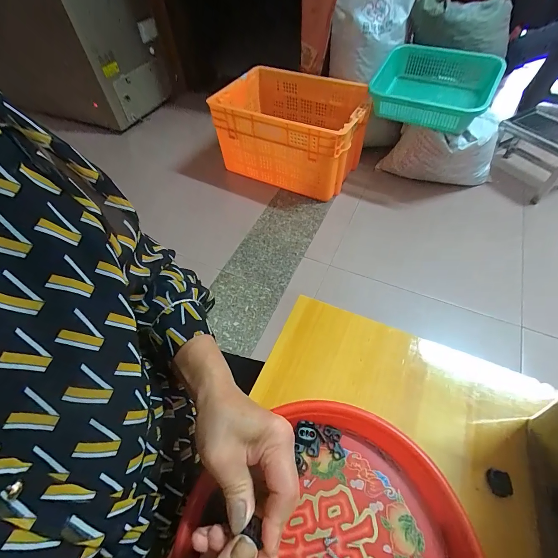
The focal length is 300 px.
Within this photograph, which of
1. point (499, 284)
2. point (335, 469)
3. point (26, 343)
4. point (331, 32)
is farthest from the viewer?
point (499, 284)

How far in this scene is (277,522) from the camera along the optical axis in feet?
0.66

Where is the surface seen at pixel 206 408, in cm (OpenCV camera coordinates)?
(-5.9, 10.4, 24.1)

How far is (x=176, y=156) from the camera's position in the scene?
161.6cm

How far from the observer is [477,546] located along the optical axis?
237 millimetres

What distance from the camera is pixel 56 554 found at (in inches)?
6.49

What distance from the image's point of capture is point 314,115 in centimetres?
139.9

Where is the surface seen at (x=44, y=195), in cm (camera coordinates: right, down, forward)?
(-14.6, -5.2, 18.7)

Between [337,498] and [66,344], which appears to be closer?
[66,344]

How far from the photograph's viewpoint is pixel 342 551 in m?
0.25

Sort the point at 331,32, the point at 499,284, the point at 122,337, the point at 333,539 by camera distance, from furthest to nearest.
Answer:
the point at 499,284, the point at 331,32, the point at 333,539, the point at 122,337

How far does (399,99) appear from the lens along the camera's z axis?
1072mm

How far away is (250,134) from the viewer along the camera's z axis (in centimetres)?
119.0

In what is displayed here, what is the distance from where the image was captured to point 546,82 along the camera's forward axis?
5.589ft

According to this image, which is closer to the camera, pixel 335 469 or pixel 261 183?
pixel 335 469

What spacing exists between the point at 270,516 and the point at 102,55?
6.436 ft

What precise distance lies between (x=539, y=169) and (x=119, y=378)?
1.93 meters

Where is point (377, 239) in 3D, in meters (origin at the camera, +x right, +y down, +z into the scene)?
(0.457, -0.185, 1.398)

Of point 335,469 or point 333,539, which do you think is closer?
point 333,539

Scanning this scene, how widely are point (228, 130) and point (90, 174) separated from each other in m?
1.13

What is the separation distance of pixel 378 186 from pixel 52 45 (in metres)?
1.62

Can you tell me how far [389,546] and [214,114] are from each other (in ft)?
4.45

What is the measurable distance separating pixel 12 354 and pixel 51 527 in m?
0.10
